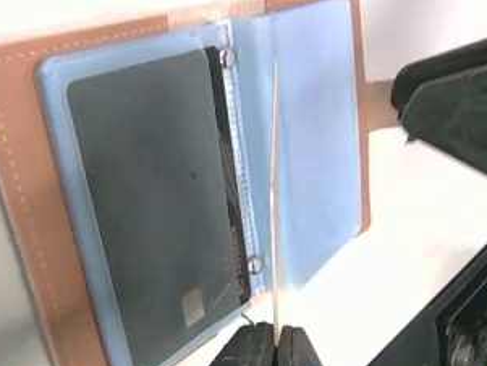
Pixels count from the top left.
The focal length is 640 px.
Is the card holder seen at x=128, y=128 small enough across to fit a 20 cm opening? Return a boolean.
true

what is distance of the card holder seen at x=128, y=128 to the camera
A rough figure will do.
17 cm

